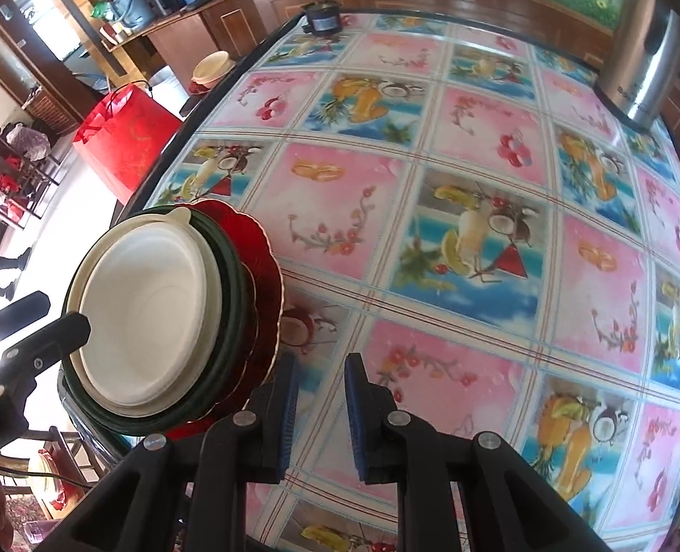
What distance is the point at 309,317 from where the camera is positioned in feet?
0.747

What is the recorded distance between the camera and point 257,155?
0.982 ft

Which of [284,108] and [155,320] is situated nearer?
[155,320]

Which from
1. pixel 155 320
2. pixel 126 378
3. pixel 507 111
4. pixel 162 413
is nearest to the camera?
pixel 162 413

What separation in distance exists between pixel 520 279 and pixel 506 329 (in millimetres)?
44

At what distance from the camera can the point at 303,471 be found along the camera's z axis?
18.2 centimetres

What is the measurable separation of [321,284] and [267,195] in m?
0.109

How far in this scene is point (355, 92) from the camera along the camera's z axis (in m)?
0.317

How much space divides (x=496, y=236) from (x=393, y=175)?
0.108 metres

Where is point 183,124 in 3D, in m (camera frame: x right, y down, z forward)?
(-0.222, -0.222, 0.351)

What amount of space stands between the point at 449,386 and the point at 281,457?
0.160 metres

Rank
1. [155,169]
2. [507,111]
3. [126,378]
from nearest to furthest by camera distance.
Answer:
[126,378] → [507,111] → [155,169]

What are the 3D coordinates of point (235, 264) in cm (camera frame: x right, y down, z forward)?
(-6.5, -0.7, 17.9)

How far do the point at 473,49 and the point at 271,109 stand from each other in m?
0.331

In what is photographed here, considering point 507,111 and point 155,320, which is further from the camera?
point 507,111

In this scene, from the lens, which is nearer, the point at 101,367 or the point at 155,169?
the point at 101,367

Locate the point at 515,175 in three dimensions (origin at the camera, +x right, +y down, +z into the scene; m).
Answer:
(0.173, -0.098, 0.244)

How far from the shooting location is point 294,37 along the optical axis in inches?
16.16

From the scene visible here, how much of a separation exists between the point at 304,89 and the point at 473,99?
215 millimetres

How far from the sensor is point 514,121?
10.62 inches

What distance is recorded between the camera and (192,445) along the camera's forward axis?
6.7cm

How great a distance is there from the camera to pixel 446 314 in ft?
0.697

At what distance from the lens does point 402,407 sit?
19.3cm
